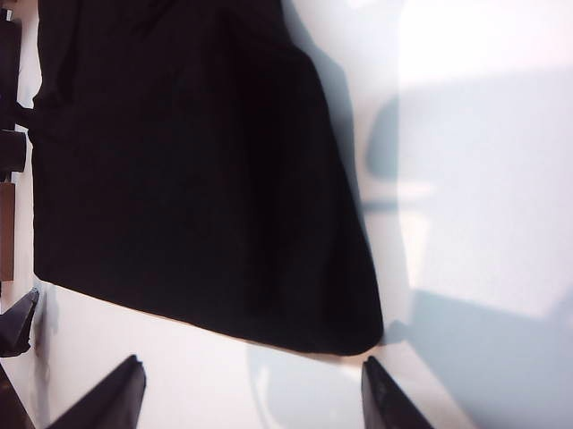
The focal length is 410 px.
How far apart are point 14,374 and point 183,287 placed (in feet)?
2.092

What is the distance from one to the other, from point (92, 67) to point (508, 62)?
35.4 cm

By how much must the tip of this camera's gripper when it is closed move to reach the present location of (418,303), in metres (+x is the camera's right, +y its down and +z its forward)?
(0.046, -0.011, 0.024)

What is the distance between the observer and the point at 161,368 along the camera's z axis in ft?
0.825

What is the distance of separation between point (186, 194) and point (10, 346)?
1.383 feet

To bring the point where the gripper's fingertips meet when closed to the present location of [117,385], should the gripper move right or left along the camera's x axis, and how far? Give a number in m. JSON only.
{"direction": "left", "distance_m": 0.026}

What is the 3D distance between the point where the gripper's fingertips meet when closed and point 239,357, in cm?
10.0

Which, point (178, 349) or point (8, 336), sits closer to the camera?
point (178, 349)

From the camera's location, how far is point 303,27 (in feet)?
0.526

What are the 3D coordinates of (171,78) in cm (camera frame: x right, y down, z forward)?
(-7.1, -8.0, 24.1)

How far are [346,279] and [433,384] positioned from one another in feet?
0.127

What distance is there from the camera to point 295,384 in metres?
0.160

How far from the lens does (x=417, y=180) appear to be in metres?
0.121

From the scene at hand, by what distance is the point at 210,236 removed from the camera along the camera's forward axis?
0.204 m

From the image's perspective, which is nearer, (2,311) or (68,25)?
(68,25)

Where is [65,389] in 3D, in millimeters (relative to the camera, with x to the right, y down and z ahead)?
(-234, 183, 423)

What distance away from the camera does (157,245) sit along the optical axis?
252 mm

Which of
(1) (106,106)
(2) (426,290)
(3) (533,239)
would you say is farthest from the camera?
(1) (106,106)

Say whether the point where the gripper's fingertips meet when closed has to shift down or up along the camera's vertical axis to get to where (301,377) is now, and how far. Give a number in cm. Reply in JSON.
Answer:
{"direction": "down", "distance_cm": 2.6}

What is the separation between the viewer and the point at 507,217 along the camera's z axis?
0.102 m

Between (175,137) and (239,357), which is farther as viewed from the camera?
(175,137)

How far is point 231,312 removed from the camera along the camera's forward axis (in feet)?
0.613

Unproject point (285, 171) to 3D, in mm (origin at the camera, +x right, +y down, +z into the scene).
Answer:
(-2, -16, 150)

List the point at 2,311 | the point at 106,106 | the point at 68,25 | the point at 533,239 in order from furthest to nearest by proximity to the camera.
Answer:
the point at 2,311
the point at 68,25
the point at 106,106
the point at 533,239

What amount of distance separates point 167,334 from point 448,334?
182 millimetres

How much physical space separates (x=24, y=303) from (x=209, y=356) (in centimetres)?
42.0

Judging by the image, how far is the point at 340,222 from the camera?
0.439ft
